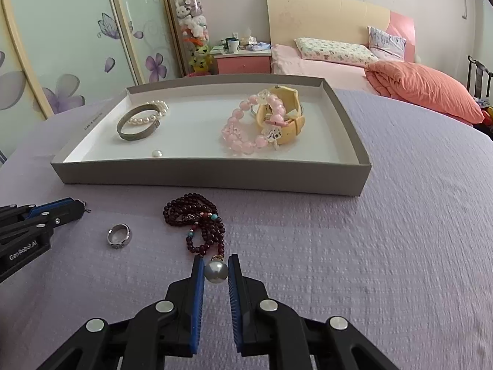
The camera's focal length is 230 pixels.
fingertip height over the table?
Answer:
0.019m
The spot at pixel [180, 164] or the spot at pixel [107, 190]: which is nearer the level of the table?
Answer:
the spot at pixel [107, 190]
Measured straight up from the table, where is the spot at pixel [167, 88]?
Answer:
0.021m
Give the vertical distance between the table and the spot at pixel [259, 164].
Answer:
0.032m
